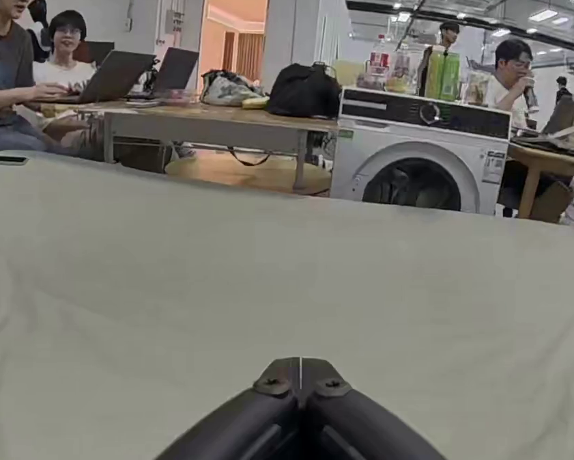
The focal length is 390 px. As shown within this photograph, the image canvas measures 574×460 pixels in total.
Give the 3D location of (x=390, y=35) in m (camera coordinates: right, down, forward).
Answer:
(2.192, -4.107, 7.357)

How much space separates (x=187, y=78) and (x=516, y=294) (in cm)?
154.1

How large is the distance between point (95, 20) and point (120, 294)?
5.91 metres

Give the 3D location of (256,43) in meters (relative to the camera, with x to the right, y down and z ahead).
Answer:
(-0.542, -3.228, 6.225)

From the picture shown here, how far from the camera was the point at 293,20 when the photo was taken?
5521mm

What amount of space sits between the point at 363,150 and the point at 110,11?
562.9 cm

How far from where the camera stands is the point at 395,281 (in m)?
0.56

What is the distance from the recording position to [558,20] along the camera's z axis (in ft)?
19.91

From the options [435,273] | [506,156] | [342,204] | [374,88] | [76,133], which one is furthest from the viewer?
[76,133]

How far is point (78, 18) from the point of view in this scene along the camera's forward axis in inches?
64.45

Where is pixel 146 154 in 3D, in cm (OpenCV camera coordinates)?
(-65.3, -34.1, 169.9)

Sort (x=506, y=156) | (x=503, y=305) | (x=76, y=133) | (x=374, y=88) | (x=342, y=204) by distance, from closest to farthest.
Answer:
(x=503, y=305) → (x=342, y=204) → (x=506, y=156) → (x=374, y=88) → (x=76, y=133)

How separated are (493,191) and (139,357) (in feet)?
3.98

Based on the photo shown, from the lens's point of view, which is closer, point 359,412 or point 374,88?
point 359,412

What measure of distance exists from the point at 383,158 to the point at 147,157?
1.08 meters

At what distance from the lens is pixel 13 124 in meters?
1.30

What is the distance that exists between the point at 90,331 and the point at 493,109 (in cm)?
125.3

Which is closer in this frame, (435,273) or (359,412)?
(359,412)

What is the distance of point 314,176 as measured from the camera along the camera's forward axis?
140.2 centimetres

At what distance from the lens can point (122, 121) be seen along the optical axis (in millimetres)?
1353

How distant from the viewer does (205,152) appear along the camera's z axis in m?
2.00

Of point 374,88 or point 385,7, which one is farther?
point 385,7

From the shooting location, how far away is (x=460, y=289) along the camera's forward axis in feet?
1.77
